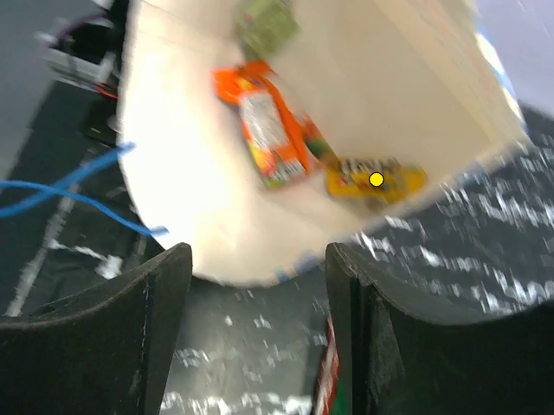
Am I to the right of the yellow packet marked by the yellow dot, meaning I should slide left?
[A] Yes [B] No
B
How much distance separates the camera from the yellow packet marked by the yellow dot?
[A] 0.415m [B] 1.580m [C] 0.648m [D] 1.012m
A
